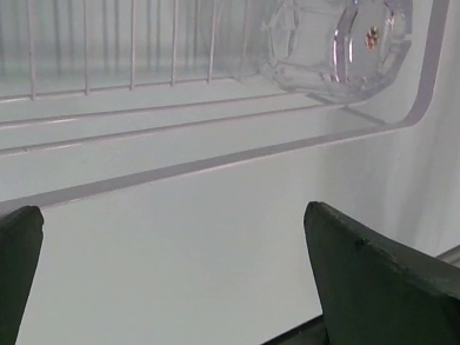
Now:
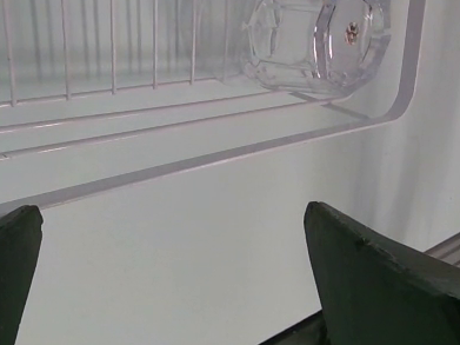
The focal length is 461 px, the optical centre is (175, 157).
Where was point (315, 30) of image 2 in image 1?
[336, 33]
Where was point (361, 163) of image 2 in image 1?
[374, 166]
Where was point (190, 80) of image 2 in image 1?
[207, 79]
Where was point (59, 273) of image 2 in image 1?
[71, 265]
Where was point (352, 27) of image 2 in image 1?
[373, 32]
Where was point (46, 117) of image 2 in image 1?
[64, 111]
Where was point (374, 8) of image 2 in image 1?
[396, 13]
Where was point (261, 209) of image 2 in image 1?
[272, 209]
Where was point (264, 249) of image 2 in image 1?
[273, 249]
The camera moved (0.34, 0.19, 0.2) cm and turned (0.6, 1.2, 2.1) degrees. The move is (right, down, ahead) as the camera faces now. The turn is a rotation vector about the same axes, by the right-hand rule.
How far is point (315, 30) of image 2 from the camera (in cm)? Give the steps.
In image 1: (336, 33)
Lens distortion: small
Without the rotation = (336, 33) rotated by (-0.6, -1.2, -2.1) degrees = (320, 33)
Shift in x = 320 - 315 = 5 px, too small to triangulate
Estimated depth: about 23.9 cm
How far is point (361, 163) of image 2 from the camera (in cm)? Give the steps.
In image 1: (374, 166)
Lens distortion: small
Without the rotation = (374, 166) rotated by (-0.6, -1.2, -2.1) degrees = (363, 164)
Shift in x = 363 - 361 = 2 px, too small to triangulate
Estimated depth: about 48.4 cm
